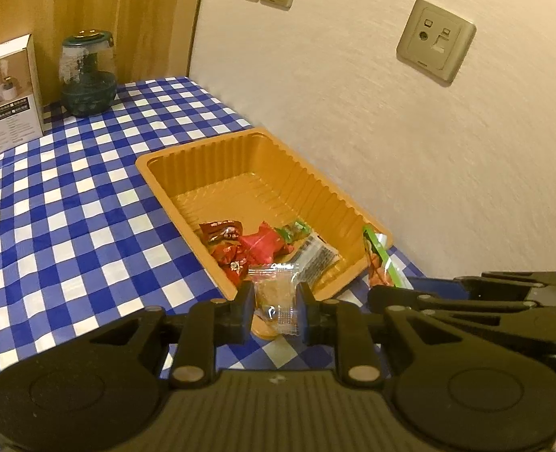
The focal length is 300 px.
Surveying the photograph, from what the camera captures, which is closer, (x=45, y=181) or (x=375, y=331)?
(x=375, y=331)

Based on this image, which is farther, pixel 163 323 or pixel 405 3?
pixel 405 3

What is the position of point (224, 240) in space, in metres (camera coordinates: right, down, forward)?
(-0.065, 0.018, 0.361)

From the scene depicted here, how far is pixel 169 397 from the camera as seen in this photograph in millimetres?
52

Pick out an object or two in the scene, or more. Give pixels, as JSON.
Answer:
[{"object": "clear-wrapped biscuit", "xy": [276, 296]}]

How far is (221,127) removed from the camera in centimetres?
54.7

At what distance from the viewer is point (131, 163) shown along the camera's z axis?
42.2 cm

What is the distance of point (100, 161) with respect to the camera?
16.09 inches

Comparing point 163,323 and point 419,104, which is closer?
point 163,323

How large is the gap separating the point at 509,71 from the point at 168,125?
54.9 cm

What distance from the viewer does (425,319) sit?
3.28 inches

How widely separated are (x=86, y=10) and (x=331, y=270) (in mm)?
669

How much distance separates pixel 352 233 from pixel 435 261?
0.138m

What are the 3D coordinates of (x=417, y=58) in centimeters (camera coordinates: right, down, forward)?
(17.3, -20.4, 29.7)

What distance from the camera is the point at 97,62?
414 millimetres

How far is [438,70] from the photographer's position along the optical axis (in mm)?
284

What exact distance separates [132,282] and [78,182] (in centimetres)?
19.8

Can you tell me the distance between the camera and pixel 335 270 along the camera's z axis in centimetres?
36.4
